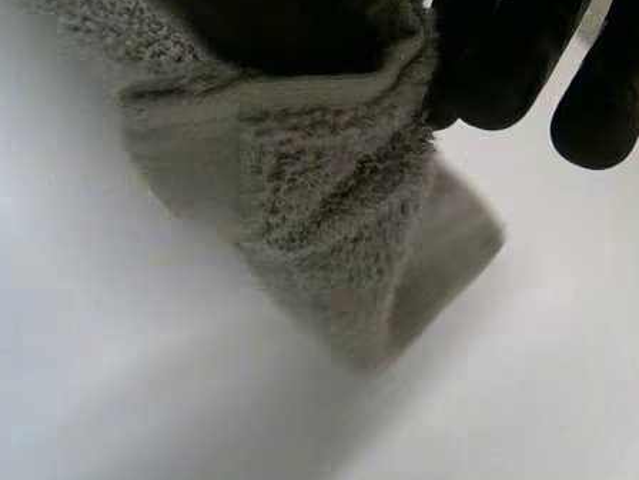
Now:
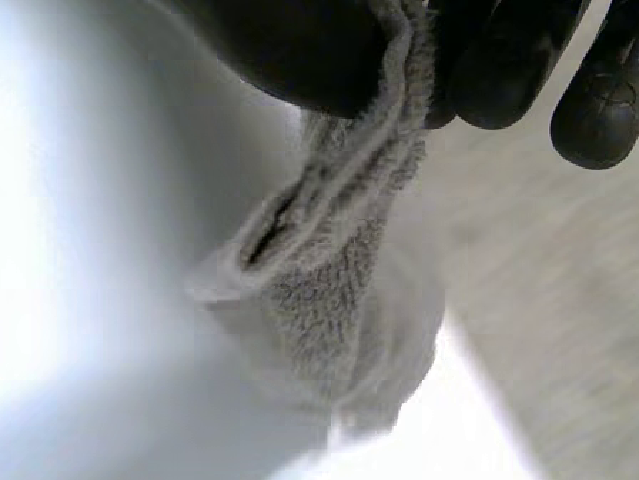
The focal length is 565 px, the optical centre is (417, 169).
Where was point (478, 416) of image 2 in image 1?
out of view
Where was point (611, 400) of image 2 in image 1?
out of view
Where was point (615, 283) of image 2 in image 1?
out of view
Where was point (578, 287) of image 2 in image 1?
out of view
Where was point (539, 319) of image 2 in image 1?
out of view
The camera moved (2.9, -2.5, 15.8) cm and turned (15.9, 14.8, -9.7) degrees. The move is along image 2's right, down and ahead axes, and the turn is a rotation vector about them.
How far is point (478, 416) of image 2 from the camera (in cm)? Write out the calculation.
Match in image 1: out of view, so can't triangulate
Depth ≈ 53.9 cm
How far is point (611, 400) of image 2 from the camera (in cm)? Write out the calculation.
Match in image 1: out of view, so can't triangulate
Depth ≈ 54.6 cm
